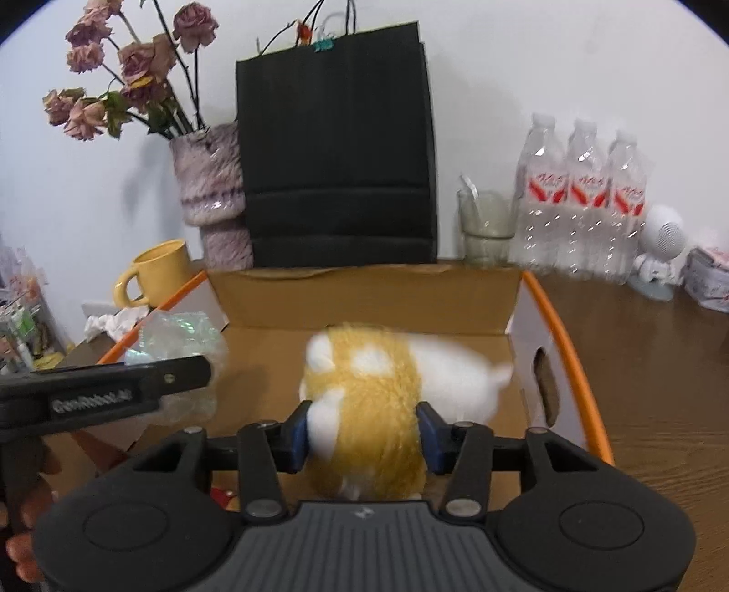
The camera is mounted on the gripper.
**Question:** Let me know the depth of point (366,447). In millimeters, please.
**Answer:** 112 mm

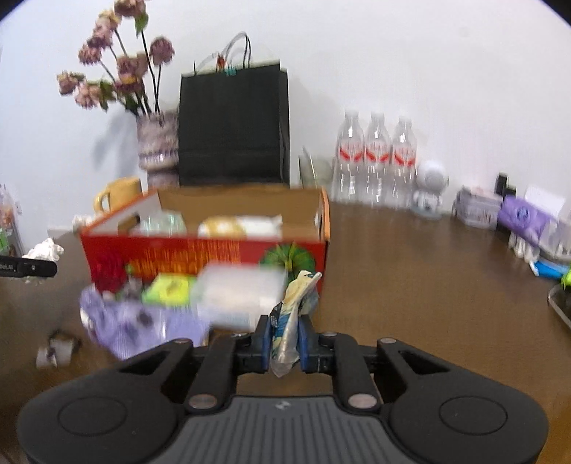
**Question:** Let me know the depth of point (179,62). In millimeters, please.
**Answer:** 622 mm

